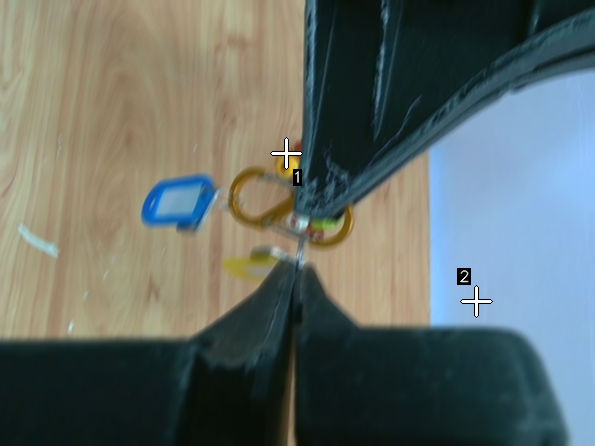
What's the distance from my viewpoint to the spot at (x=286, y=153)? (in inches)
19 in
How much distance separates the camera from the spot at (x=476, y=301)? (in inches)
26 in
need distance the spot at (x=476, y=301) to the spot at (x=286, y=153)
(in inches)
17 in
